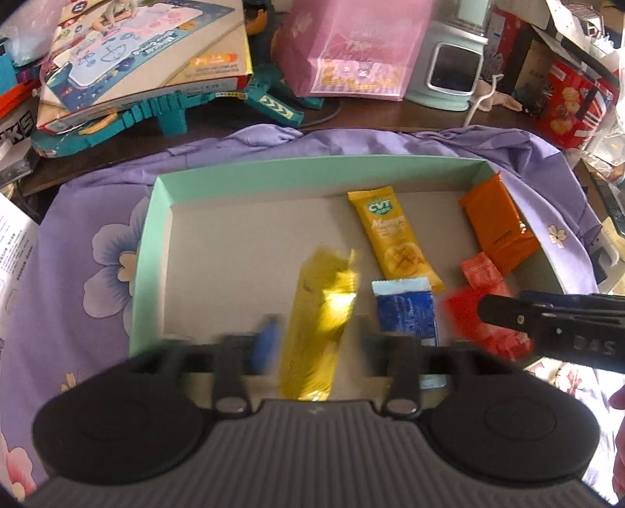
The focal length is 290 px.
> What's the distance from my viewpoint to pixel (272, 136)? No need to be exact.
0.35 m, roughly.
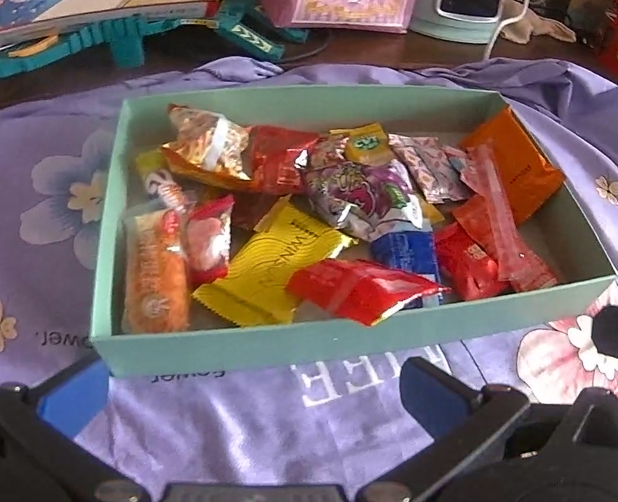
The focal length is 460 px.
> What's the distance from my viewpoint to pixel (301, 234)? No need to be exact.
0.34 m, roughly.
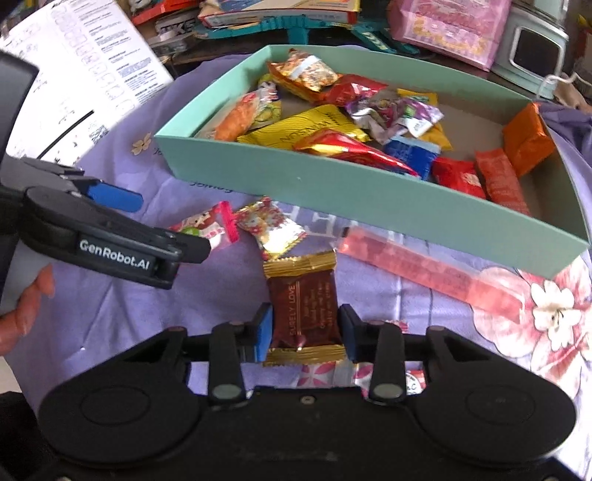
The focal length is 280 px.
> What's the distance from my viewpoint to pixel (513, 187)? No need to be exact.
0.20 m, roughly.
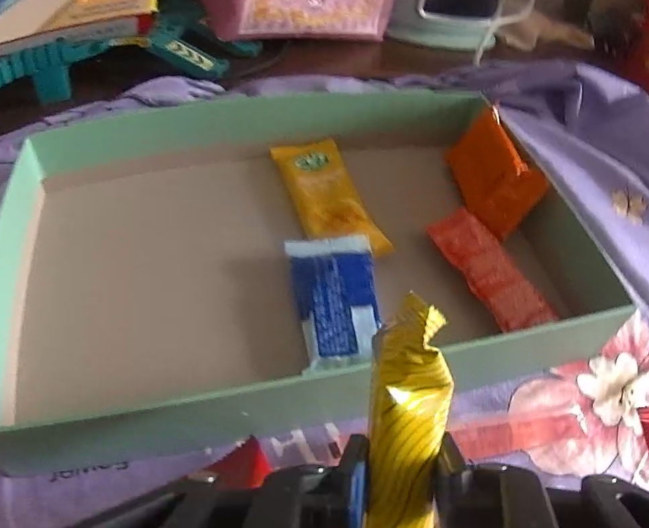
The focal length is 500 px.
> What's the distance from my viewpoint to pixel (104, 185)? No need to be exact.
0.37 m, roughly.
